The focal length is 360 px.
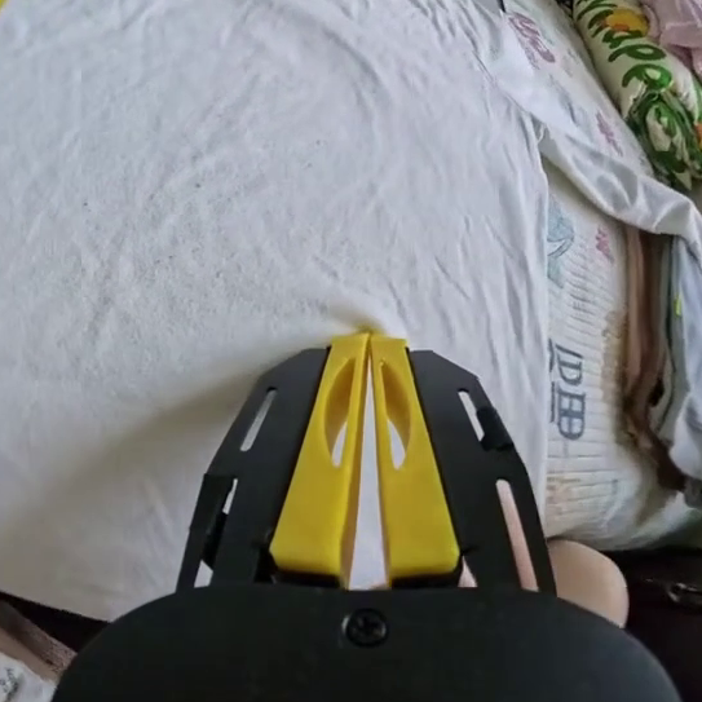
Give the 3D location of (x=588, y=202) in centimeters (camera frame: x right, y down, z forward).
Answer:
(49.8, -31.6, 63.1)

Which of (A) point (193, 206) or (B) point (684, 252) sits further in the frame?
(B) point (684, 252)

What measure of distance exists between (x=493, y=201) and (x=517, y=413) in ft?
0.868

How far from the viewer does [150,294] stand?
0.233 metres

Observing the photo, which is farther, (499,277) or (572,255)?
(572,255)

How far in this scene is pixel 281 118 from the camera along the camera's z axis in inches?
11.74

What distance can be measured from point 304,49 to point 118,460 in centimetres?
42.8

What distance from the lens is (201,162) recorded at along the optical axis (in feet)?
0.852

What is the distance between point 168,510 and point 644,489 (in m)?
0.883

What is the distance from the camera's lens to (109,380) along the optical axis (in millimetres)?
213

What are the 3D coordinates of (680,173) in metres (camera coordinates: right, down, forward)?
(1.668, -0.912, 1.247)

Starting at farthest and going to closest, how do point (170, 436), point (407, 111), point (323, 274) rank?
point (407, 111) > point (323, 274) > point (170, 436)

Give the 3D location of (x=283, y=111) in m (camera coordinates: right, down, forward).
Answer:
(-0.067, -0.225, 0.301)

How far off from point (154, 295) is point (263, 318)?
0.267 ft

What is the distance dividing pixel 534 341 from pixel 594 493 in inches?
13.08

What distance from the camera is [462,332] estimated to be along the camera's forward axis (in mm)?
364

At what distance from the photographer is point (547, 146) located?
0.509m

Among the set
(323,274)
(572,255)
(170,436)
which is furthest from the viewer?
(572,255)

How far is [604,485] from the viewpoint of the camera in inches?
20.87

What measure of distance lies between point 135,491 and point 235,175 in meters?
0.250

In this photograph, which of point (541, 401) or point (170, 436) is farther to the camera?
point (541, 401)

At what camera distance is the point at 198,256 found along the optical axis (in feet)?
0.827

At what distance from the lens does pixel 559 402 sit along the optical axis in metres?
0.482
